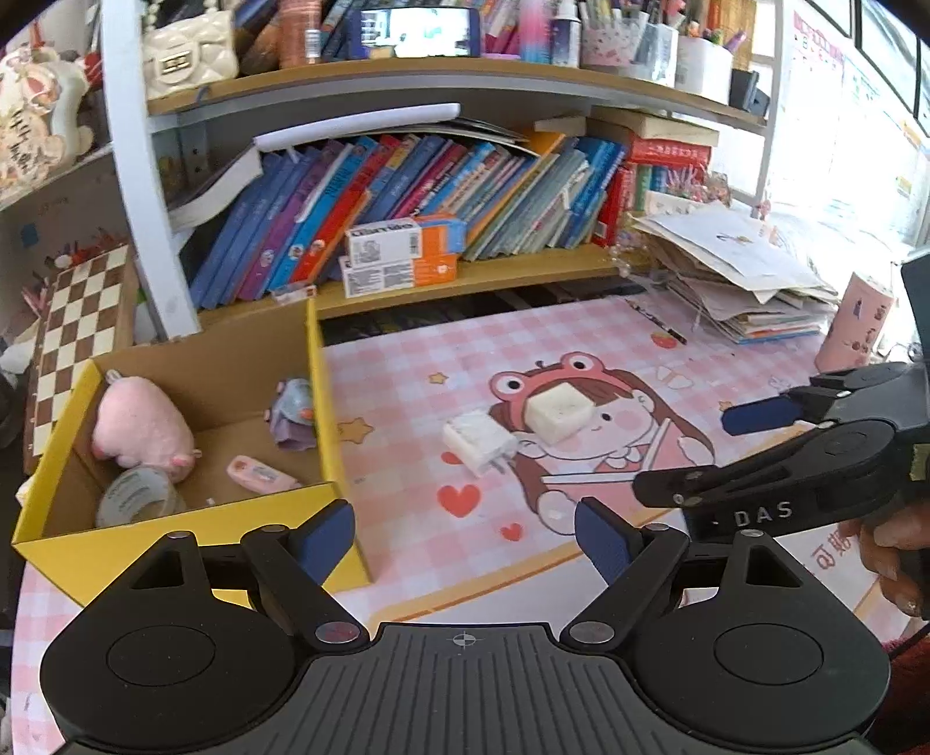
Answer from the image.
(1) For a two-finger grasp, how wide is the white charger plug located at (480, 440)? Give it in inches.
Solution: 1.8 inches
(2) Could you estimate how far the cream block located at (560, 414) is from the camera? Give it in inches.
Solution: 15.0 inches
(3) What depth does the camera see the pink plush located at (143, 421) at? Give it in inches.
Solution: 11.5 inches
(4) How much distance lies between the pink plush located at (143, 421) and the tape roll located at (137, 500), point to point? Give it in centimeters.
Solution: 7.8 centimeters
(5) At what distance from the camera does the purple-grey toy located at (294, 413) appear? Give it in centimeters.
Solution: 35.1 centimeters
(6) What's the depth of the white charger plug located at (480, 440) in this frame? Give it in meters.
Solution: 0.359 meters
